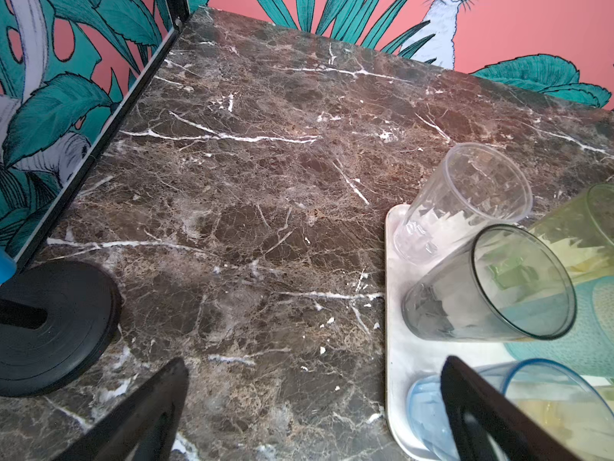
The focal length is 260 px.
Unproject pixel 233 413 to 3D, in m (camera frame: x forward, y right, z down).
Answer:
(0.253, -0.070, 0.163)

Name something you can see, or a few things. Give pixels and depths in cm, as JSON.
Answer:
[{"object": "tray", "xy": [397, 319], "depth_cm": 30.9}, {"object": "black round stand", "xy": [42, 330], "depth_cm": 24.2}]

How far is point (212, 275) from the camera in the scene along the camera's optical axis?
305 millimetres

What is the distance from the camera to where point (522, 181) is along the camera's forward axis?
23.7 cm

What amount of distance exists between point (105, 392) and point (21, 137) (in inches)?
11.21

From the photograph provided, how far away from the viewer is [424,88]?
1.696ft

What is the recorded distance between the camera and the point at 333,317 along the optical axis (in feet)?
0.996

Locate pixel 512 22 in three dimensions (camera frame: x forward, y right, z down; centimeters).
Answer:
(49.5, 40.9, -38.7)

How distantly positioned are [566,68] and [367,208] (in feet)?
1.952

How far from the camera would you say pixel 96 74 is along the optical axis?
1.257ft

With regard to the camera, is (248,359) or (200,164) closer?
(248,359)

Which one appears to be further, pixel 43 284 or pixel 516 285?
pixel 43 284

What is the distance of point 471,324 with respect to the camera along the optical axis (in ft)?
0.674

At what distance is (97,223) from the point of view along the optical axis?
1.018 feet

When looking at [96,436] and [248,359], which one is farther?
[248,359]

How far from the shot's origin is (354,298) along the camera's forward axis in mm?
316

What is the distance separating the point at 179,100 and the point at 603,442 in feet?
1.820

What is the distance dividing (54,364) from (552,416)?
1.310 ft
